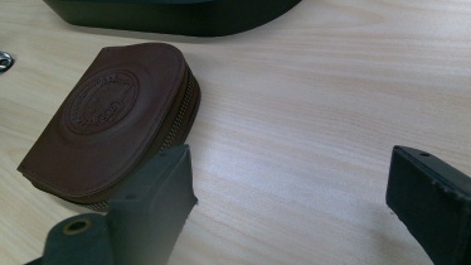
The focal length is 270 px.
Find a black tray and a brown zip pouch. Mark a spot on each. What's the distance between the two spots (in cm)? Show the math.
Black tray: at (188, 14), depth ~ 19.4 cm
Brown zip pouch: at (124, 116), depth ~ 15.2 cm
Offset across the image ~ 8.0 cm
Depth offset = 19.4 - 15.2 = 4.2 cm
Distance = sqrt(offset across the image**2 + depth offset**2) = sqrt(8.0**2 + 4.2**2) = 9.0 cm
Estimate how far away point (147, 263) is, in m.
0.07
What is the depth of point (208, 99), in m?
0.18
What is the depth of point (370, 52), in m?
0.17
